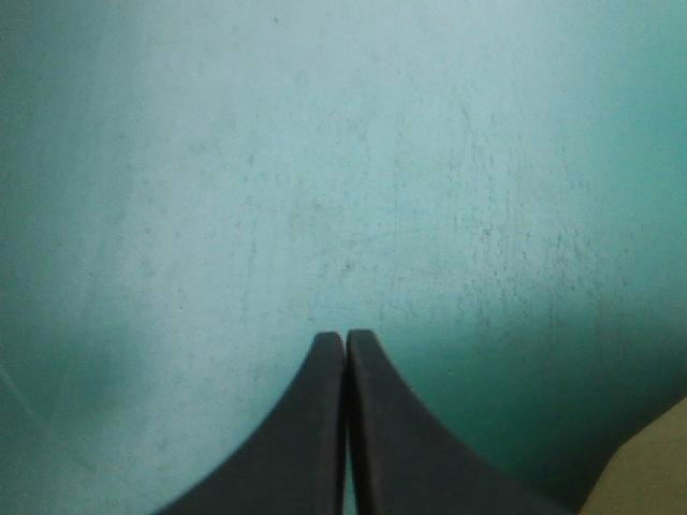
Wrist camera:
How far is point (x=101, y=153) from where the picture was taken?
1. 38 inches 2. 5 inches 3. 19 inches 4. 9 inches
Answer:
4.
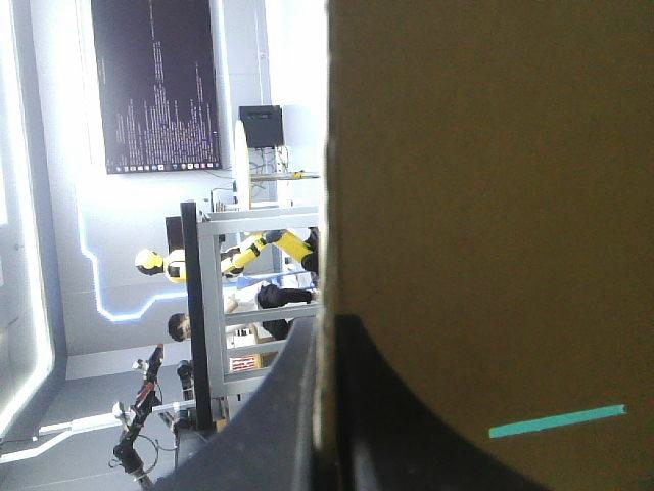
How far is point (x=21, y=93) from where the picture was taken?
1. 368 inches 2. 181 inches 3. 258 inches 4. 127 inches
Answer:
2.
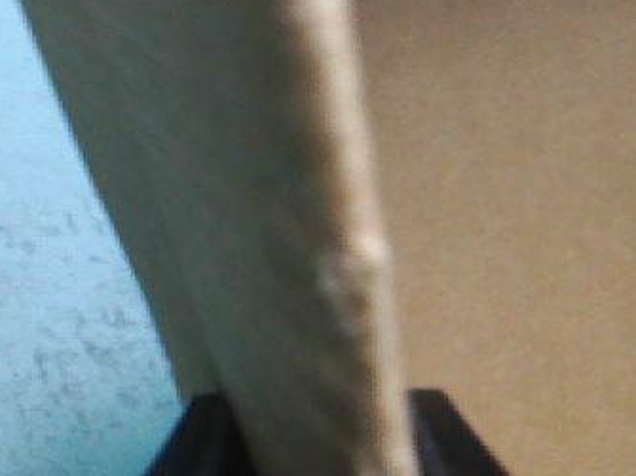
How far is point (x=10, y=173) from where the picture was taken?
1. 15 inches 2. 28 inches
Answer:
1.
